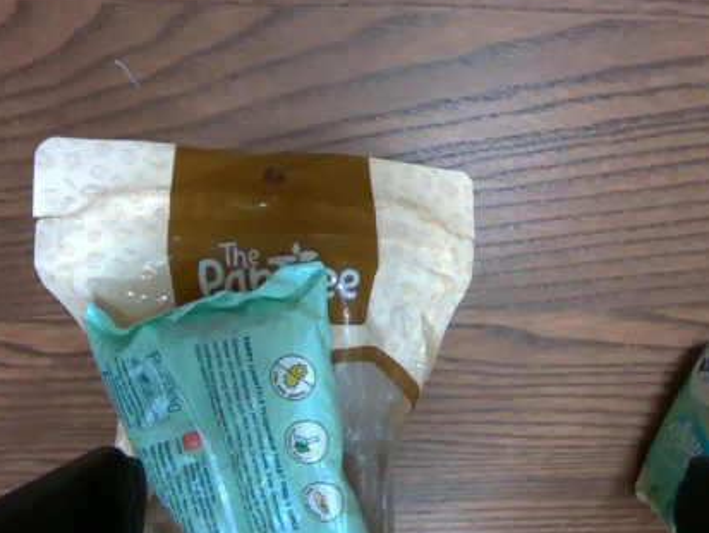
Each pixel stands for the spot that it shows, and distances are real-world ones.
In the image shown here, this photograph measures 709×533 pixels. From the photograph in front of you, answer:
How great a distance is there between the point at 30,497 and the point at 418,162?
178mm

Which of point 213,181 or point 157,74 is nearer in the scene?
point 213,181

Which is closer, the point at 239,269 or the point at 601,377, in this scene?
the point at 239,269

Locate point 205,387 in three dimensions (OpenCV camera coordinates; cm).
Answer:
(-4.2, 3.5, 16.3)

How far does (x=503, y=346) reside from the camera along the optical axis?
0.749 feet

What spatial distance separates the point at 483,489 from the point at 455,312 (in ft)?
0.256

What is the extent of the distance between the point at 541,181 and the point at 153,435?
0.170 metres

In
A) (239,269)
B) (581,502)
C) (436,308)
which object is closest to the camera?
(239,269)

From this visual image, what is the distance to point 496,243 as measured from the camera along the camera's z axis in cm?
22.6

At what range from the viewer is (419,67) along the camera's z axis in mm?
222

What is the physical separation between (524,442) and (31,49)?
24.9cm

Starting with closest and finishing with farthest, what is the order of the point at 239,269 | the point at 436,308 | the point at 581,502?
the point at 239,269
the point at 436,308
the point at 581,502

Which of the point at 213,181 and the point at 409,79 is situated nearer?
the point at 213,181

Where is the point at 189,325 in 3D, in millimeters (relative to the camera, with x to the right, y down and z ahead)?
(-47, 17, 164)

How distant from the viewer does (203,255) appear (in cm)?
18.5

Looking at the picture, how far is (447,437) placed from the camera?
0.758ft

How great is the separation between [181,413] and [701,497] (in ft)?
0.449

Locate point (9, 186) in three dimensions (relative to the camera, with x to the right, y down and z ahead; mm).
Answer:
(-131, -30, 226)

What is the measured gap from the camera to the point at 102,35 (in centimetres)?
22.2

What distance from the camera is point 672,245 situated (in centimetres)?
22.5

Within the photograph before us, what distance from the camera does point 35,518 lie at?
7.4 cm

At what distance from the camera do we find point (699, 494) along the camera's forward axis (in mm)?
84

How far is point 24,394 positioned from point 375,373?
0.467ft
